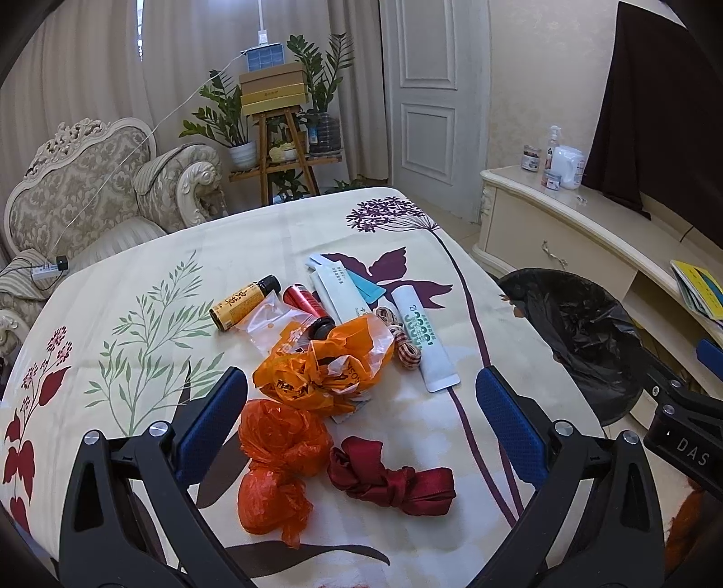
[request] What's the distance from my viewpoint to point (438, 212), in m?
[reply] 1.810 meters
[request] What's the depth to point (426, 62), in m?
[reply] 1.331 meters
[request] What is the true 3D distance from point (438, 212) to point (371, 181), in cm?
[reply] 71.2 centimeters
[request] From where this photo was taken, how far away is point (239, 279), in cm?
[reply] 28.9 centimeters
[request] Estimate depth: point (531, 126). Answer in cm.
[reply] 105.6 centimeters
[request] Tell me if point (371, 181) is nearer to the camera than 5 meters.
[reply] Yes
